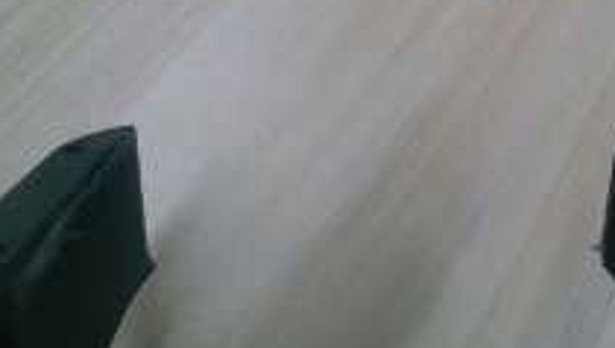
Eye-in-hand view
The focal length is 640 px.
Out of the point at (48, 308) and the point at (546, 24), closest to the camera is the point at (48, 308).
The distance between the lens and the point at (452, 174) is 139 millimeters.
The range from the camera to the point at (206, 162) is 131 millimeters.
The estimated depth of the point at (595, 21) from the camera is 158 millimeters.
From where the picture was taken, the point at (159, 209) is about 127 millimeters away.
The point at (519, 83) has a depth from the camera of 149 millimeters.
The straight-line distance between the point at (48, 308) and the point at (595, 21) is 144 millimeters.
